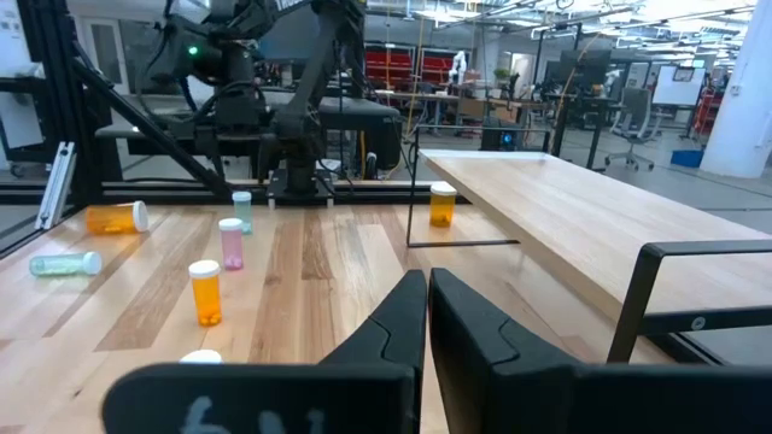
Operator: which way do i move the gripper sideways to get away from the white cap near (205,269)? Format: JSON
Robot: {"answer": "right"}
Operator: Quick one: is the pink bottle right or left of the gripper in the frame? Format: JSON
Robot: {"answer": "left"}
